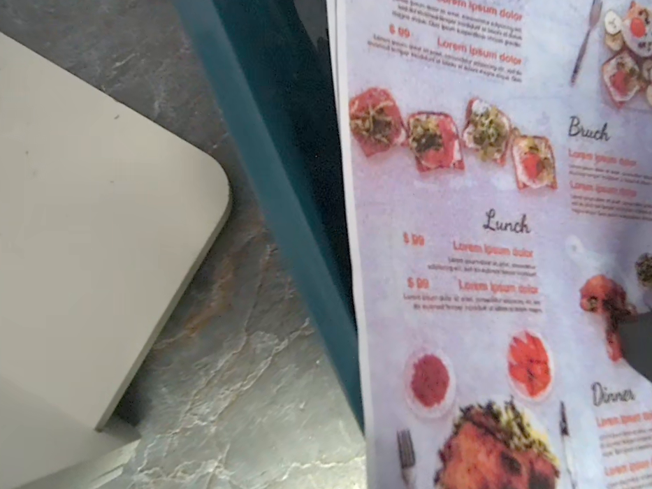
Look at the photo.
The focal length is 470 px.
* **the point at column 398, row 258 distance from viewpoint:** 128 millimeters.
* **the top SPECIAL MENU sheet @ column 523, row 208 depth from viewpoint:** 144 millimeters.
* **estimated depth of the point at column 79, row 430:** 147 millimeters.
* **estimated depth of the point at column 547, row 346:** 137 millimeters.
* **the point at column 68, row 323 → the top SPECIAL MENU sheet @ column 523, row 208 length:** 152 millimeters.
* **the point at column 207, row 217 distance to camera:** 171 millimeters.
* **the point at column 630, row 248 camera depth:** 153 millimeters.
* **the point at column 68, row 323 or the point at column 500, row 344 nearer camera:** The point at column 500, row 344.
